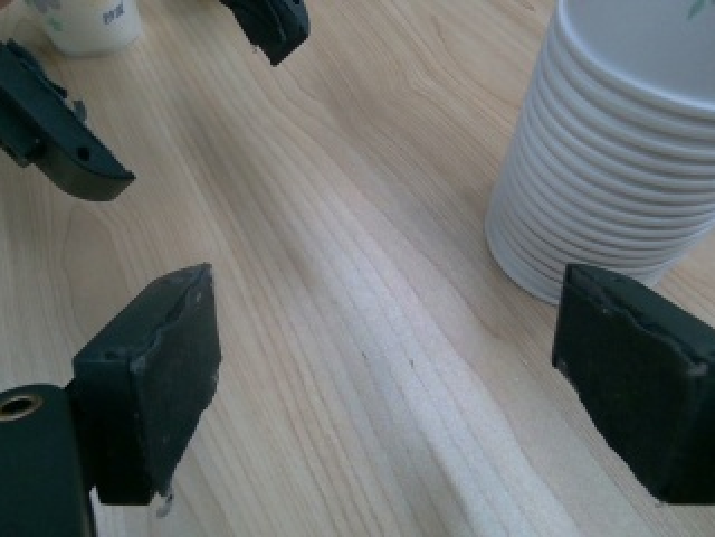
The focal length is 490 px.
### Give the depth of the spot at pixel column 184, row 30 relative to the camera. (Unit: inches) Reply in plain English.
From the lens, the spot at pixel column 184, row 30 is about 11.6 inches away.

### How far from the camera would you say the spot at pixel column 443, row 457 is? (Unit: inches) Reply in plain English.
From the viewpoint of this photo, the spot at pixel column 443, row 457 is 6.4 inches away.

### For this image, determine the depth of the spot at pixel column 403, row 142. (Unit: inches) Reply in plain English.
The spot at pixel column 403, row 142 appears at a camera distance of 9.5 inches.

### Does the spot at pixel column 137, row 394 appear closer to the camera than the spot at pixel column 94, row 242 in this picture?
yes

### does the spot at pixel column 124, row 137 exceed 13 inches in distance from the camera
no

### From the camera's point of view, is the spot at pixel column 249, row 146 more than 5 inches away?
yes

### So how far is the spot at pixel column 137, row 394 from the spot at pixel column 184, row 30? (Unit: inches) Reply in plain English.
The spot at pixel column 137, row 394 and the spot at pixel column 184, row 30 sit about 11.6 inches from each other.

